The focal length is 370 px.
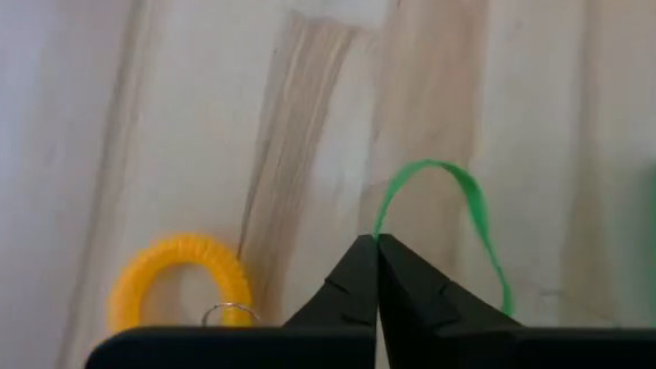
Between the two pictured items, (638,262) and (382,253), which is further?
(638,262)

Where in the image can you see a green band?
(476,221)

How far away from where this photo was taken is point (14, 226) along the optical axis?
0.137 m

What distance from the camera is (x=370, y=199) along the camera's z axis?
14.5 centimetres

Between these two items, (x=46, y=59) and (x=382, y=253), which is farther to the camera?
(x=46, y=59)

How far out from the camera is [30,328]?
0.440ft

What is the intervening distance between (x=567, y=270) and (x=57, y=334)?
0.647 ft

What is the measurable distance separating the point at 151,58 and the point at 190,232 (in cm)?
6.9

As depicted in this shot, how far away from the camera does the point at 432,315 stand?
6.1 centimetres

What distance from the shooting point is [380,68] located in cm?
15.0

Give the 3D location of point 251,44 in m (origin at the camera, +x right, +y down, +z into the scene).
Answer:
(-0.030, -0.056, 0.148)

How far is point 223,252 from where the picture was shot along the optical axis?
0.448 feet

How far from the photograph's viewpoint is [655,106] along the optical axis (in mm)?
156

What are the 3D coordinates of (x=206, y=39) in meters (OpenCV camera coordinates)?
(-0.048, -0.058, 0.147)

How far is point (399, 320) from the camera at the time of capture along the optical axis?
0.078 m

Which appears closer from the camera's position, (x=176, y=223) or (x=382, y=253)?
(x=382, y=253)

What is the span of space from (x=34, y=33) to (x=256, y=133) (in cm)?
9.2

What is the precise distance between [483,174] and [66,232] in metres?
0.162
